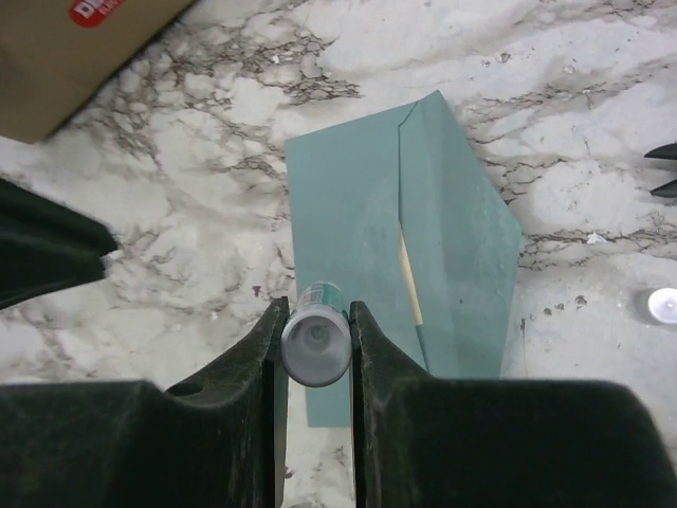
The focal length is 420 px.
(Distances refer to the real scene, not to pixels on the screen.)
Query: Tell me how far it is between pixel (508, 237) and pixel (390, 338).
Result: 100mm.
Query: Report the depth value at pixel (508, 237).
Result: 259mm.
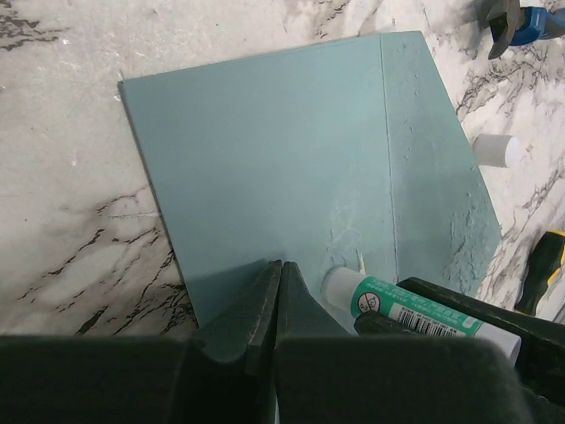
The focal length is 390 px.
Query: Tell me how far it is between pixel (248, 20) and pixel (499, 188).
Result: 235mm.
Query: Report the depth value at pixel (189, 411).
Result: 41mm.
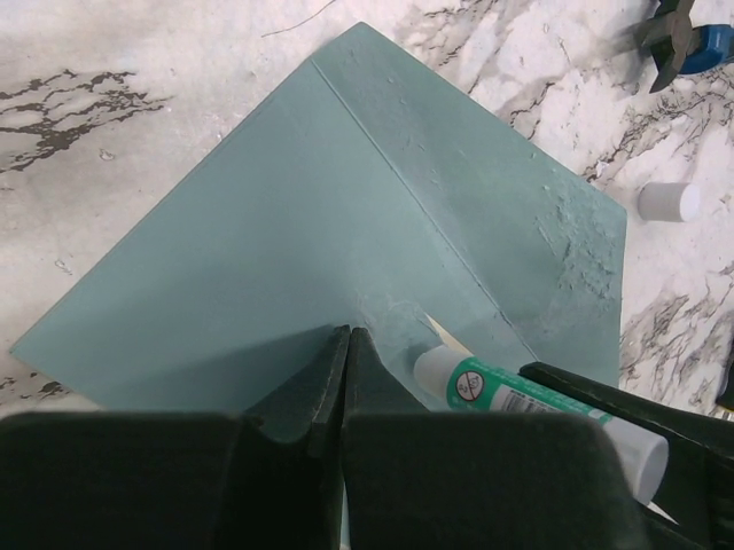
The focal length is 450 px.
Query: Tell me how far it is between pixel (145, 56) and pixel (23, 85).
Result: 27mm.
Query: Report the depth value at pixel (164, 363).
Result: 125mm.
